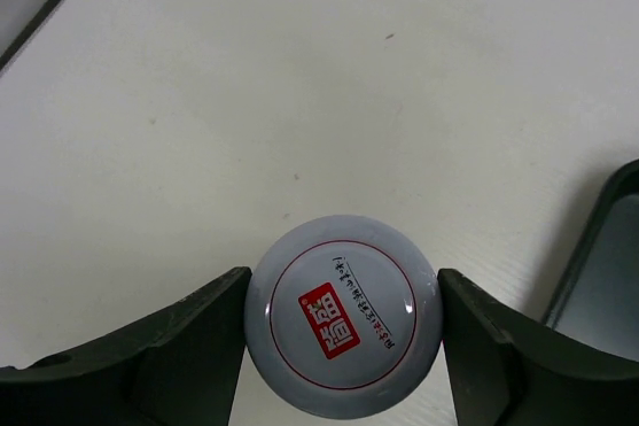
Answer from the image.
Guess how far the red-marked white lid near (345, 317) is from the lens. Measure in millimetres. About 133 millimeters
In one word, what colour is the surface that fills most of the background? White
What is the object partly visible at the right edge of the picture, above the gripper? It is a dark, tray-like object with a raised rim and a rounded corner.
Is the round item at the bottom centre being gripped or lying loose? Gripped between two jaws
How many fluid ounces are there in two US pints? There are 32 US fluid ounces in two US pints.
